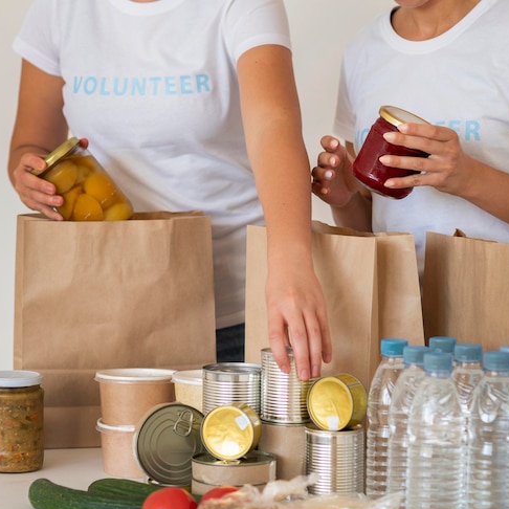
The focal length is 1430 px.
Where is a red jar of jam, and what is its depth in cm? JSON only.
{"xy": [381, 148], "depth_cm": 194.8}
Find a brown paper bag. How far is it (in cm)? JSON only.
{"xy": [494, 301], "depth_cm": 184.0}
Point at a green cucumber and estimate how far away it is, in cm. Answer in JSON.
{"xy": [85, 505], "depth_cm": 172.9}
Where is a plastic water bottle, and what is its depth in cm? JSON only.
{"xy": [495, 447], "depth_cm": 164.8}
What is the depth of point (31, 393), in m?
1.924
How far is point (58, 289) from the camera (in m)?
2.026
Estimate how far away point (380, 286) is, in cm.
189.8
